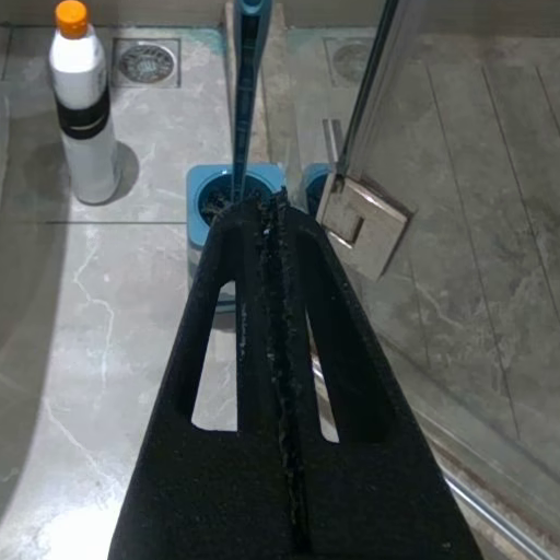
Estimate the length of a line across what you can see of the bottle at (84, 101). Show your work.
Physical size: about 5.2 cm
Edges: (57, 106), (109, 97)
Size in the image = sqrt((109 - 57)^2 + (106 - 97)^2) = 53 px
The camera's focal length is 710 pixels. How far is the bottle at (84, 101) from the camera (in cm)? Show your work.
Distance = focal length * physical size / size in the image = 710 * 5.2 / 53 = 69.7 cm
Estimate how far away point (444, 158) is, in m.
0.416
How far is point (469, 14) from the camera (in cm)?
34.5
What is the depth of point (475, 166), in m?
0.410
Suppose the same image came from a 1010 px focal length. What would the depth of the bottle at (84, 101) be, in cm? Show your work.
Distance = focal length * physical size / size in the image = 1010 * 5.2 / 53 = 99.1 cm
